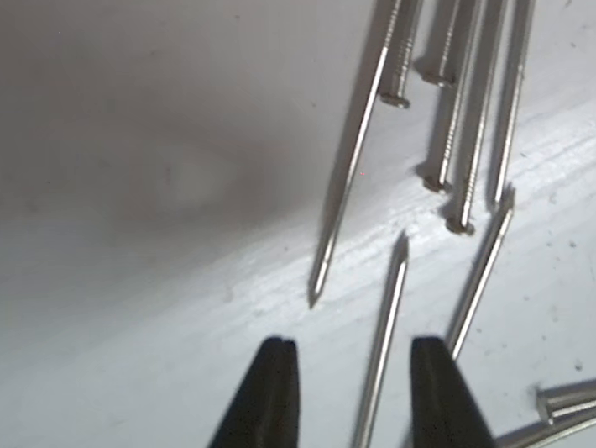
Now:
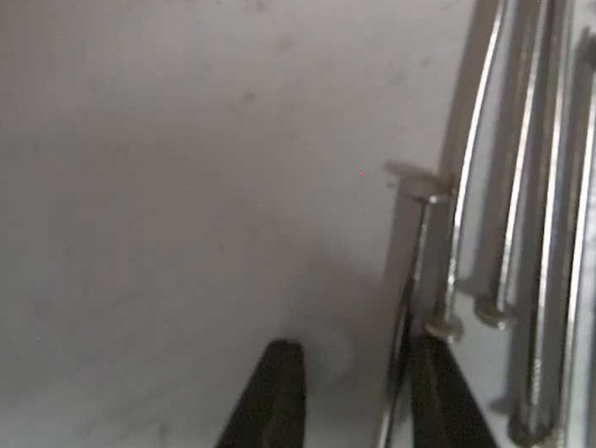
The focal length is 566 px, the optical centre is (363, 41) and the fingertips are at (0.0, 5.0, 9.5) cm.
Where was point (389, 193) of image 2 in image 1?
out of view
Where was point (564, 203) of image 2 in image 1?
[490, 8]
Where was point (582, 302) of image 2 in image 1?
[495, 82]
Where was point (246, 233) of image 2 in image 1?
[266, 8]
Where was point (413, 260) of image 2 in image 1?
[384, 39]
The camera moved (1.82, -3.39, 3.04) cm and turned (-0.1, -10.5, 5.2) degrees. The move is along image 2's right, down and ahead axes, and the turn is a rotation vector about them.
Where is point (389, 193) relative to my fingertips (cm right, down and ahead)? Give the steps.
Match in image 1: out of view, so can't triangulate
Depth by eye: about 8.8 cm
Right of the camera: about 0.4 cm
Down from the camera: about 2.2 cm
From the fingertips = (right, down, depth) - fingertips = (0.4, 2.2, 8.8) - (0.0, 5.0, 9.5) = (0.4, -2.8, -0.7) cm
Would the fingertips close on that exact spot? no
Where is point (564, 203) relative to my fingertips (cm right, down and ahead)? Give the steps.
Match in image 1: (490, 8)
Lens distortion: small
Without the rotation = (490, 8) rotated by (0.1, 10.5, -5.2) degrees = (601, -12)
Disparity in y = -12 - 203 = -215 px
Pixels from centre = -12 - 41 = -53 px
Depth = (focal length * move down - pixels from centre * move ahead) / disparity = (566 * (-3.39) - (-53) * 3.04) / (-215) = (-1918.74 - (-161.12)) / (-215) = -1757.62 / (-215) = 8.2 cm
Right of the camera = (x - centre x) * depth / focal length = (564 - 363) * 8.2 / 566 = 2.9 cm
Down from the camera = (y - centre y) * depth / focal length = (203 - 41) * 8.2 / 566 = 2.3 cm
From the fingertips = (right, down, depth) - fingertips = (2.9, 2.3, 8.2) - (0.0, 5.0, 9.5) = (2.9, -2.7, -1.3) cm
Would the fingertips close on that exact spot? no
